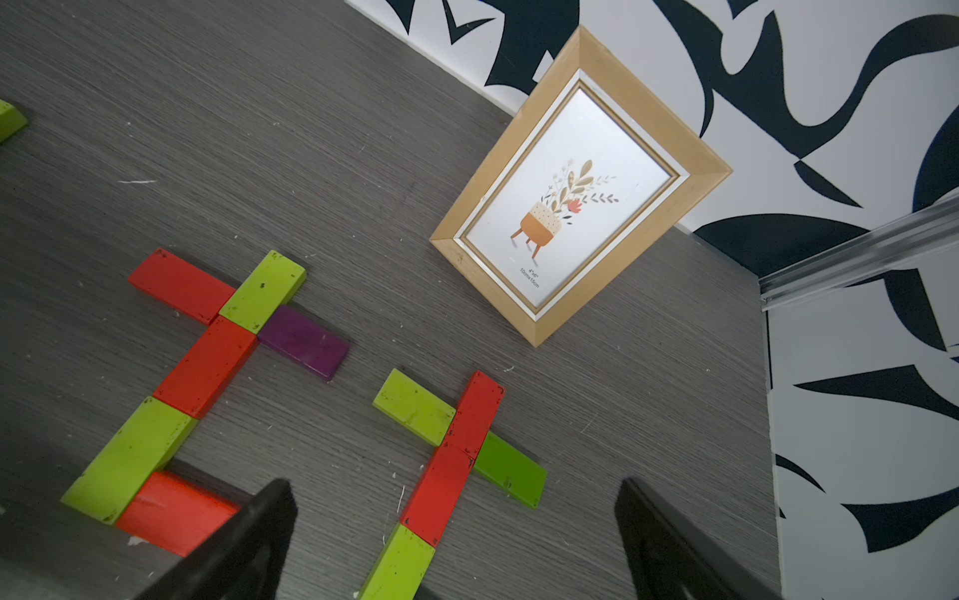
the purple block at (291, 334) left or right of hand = left
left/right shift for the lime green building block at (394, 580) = 4.4 centimetres to the left
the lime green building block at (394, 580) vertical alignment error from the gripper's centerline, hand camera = 15.6 centimetres down
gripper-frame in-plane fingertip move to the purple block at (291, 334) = 12.8 centimetres to the left and 4.3 centimetres down
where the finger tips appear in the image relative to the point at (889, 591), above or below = above
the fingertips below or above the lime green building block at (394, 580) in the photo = above
